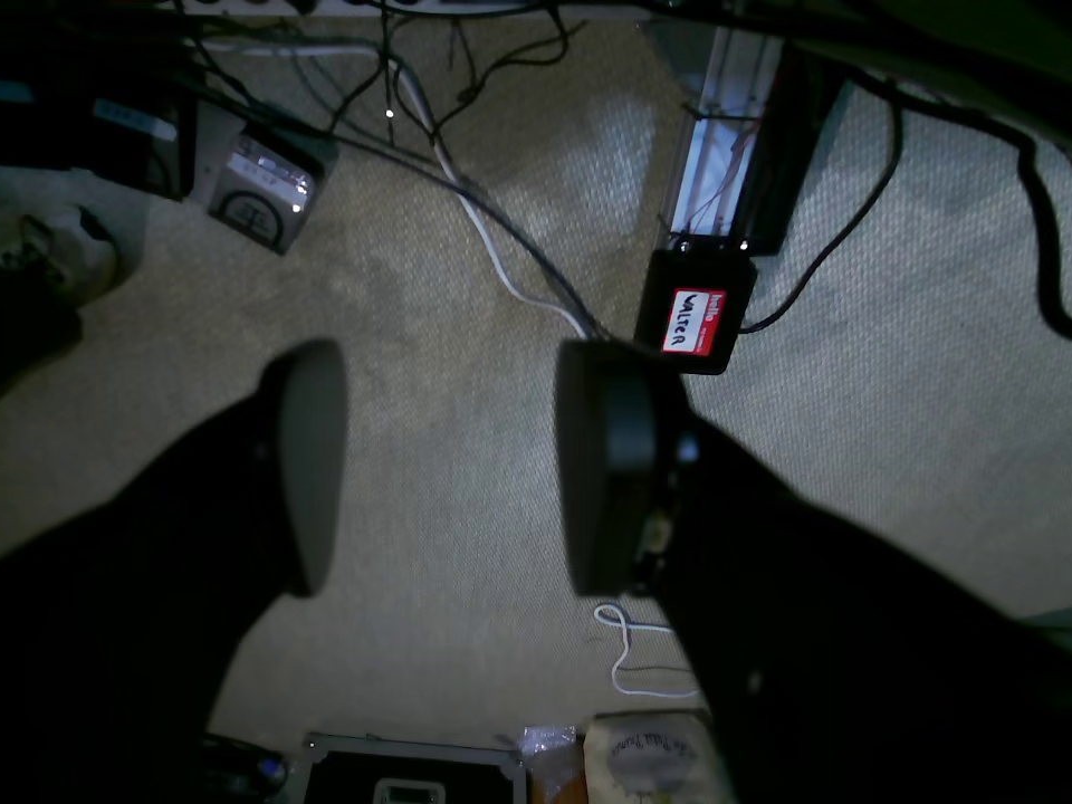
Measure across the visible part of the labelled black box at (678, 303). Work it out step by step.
Actual size ≈ 9.8 cm
Endpoints: (642, 295), (741, 319)
Size in pixels = √((741 - 642)² + (319 - 295)²) = 102 px
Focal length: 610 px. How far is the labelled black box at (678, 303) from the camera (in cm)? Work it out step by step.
Distance from the camera = focal length · actual size / size in pixels = 610 · 9.8 / 102 = 58.6 cm
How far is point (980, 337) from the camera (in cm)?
69.5
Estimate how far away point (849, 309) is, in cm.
69.5
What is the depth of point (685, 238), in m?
0.590
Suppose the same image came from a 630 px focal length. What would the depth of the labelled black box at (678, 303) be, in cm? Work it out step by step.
Distance from the camera = focal length · actual size / size in pixels = 630 · 9.8 / 102 = 60.5 cm
